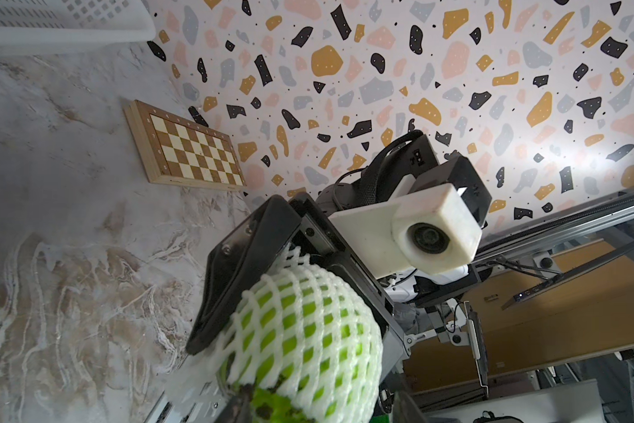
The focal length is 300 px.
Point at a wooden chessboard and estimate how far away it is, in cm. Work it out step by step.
Pixel: (187, 153)
Edge pixels: (133, 136), (243, 180)
Span in the image = √((243 − 133)² + (180 − 136)²) = 118 px
Actual span ≈ 22.9 cm
Distance = focal length × actual span ÷ span in the image = 300 × 22.9 ÷ 118 = 58.2 cm
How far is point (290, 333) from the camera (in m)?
0.114
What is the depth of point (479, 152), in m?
0.667
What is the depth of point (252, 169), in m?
0.733
